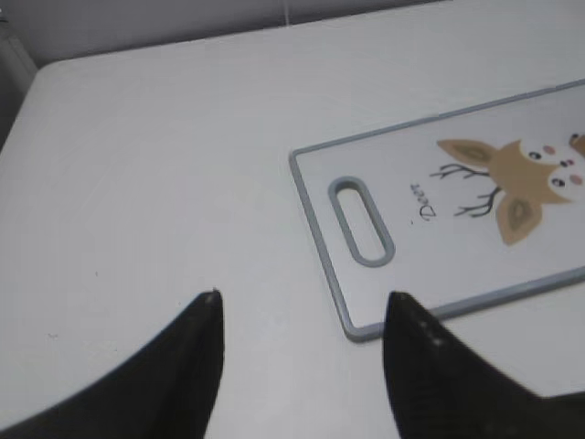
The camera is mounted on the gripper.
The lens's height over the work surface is thirty-six centimetres.
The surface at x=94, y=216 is zero centimetres above the work surface.
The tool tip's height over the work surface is twenty-four centimetres.
